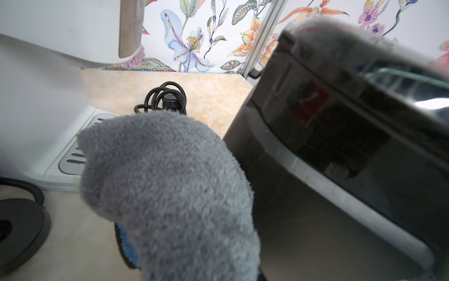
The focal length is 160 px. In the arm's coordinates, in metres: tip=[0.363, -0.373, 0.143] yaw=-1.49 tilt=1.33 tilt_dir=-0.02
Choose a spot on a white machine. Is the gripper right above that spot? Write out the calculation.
White machine: pixel (58, 36)
Spot straight below the gripper: (178, 271)
Offset right in the image ≈ -0.130 m
Offset up in the image ≈ 0.082 m
Image right, in the arm's axes = (cos(yaw), sin(yaw)) = (cos(-1.49), sin(-1.49)) = (0.081, -0.997)
Image up, in the arm's axes = (-sin(yaw), cos(yaw)) = (0.997, 0.081)
Move = offset right * image right + offset up * image up = -0.130 * (0.081, -0.997) + 0.082 * (0.997, 0.081) = (0.071, 0.136) m
Goal = tip + move = (0.363, -0.373) + (0.071, 0.136) = (0.434, -0.237) m
Distance to move = sqrt(0.071^2 + 0.136^2) = 0.153 m
Lined up (within 0.02 m)? 0.153 >= 0.02, so no
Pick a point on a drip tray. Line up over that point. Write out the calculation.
Drip tray: pixel (72, 162)
Spot straight below the gripper: (178, 271)
Offset right in the image ≈ -0.150 m
Offset up in the image ≈ 0.084 m
Image right, in the arm's axes = (cos(yaw), sin(yaw)) = (cos(-1.49), sin(-1.49)) = (0.081, -0.997)
Image up, in the arm's axes = (-sin(yaw), cos(yaw)) = (0.997, 0.081)
Move = offset right * image right + offset up * image up = -0.150 * (0.081, -0.997) + 0.084 * (0.997, 0.081) = (0.072, 0.156) m
Goal = tip + move = (0.363, -0.373) + (0.072, 0.156) = (0.435, -0.217) m
Distance to move = sqrt(0.072^2 + 0.156^2) = 0.172 m
Lined up to begin with (within 0.02 m)? 0.172 >= 0.02, so no
